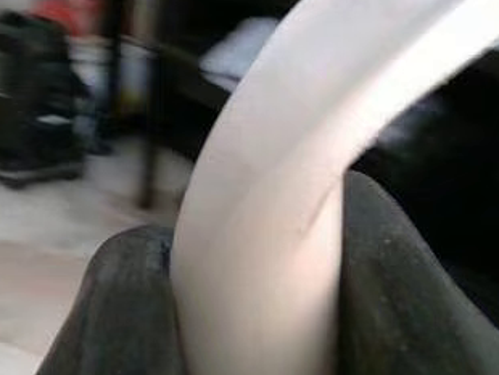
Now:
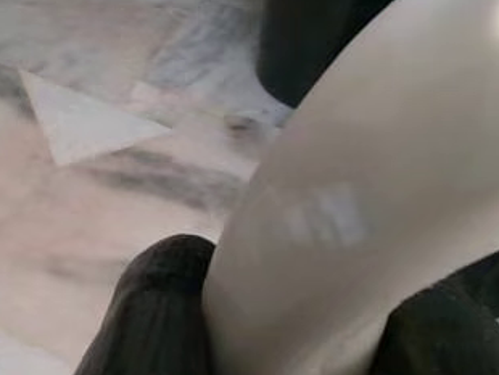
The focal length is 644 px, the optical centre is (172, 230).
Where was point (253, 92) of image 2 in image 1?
hidden
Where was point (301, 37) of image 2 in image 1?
hidden
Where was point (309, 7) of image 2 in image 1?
hidden
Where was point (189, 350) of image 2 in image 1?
on the gripper
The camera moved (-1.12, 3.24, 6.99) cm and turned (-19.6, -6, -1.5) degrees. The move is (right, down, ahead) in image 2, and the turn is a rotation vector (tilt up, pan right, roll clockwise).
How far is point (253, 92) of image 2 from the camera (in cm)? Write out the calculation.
In image 1: hidden, so can't triangulate
Depth ≈ 111.5 cm
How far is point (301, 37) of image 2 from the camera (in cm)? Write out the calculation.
In image 1: hidden, so can't triangulate
Depth ≈ 100.0 cm
